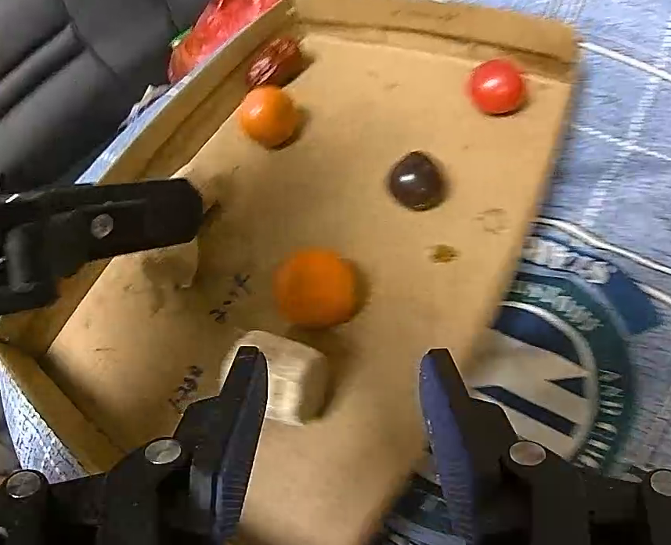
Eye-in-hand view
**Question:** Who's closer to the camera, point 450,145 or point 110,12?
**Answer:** Point 450,145 is in front.

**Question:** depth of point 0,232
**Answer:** 7.1cm.

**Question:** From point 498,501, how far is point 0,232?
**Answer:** About 9.8cm apart.

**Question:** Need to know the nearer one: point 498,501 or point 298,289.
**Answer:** Point 498,501 is in front.

